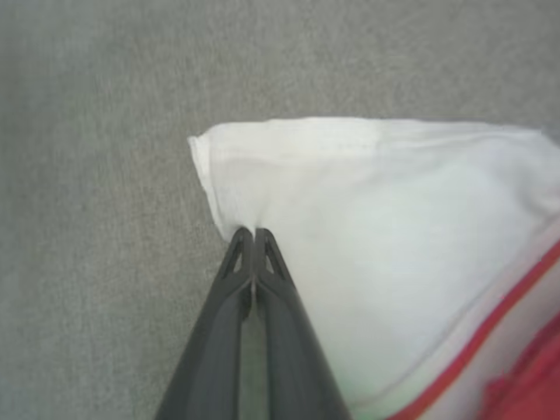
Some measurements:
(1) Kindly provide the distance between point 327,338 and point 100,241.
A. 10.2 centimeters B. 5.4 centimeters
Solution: A
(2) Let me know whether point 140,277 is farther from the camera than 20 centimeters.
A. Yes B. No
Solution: B
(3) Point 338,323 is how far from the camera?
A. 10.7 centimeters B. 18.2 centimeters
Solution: A
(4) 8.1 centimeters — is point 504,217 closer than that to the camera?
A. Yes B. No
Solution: B
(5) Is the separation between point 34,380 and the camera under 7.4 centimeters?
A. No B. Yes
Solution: A
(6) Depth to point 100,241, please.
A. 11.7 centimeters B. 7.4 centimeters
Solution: A
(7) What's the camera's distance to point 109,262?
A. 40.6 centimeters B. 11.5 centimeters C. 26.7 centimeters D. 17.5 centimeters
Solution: B
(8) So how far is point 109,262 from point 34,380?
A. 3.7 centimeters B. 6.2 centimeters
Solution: B
